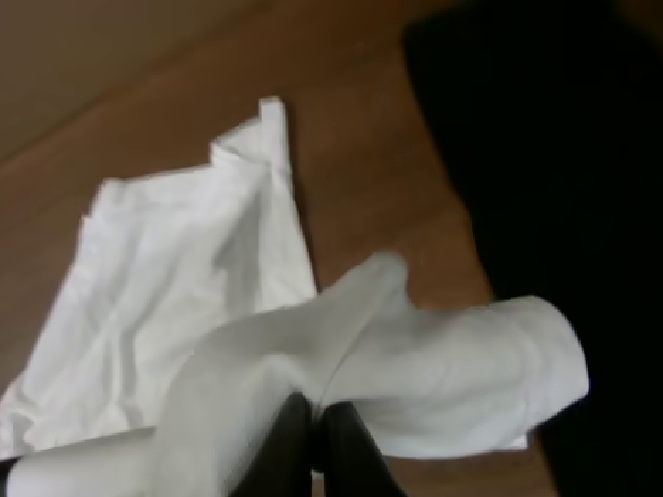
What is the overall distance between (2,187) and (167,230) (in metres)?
0.255

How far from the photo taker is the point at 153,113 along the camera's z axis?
49.9cm

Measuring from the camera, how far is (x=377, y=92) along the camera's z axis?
0.425 meters

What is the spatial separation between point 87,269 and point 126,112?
180 millimetres

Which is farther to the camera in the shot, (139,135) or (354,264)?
(139,135)

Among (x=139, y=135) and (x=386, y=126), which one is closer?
(x=386, y=126)

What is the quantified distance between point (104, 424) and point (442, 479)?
0.314 metres

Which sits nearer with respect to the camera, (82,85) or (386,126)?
(386,126)

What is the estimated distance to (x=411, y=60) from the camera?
0.419 m

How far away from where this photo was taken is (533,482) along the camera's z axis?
0.323 metres

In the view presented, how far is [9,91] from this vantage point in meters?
0.467

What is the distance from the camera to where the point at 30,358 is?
477 millimetres

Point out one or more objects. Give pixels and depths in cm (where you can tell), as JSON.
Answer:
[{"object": "shirt", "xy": [445, 368]}, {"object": "table", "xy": [373, 163], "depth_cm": 41.1}]

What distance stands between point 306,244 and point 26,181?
1.208 feet

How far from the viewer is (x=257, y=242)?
42.8cm

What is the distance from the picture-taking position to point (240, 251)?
1.413 feet

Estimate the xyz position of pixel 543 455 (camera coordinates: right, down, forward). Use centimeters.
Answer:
(14.9, 14.6, 32.4)

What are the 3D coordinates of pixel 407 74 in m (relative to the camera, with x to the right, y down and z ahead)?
(0.069, -0.160, 0.420)
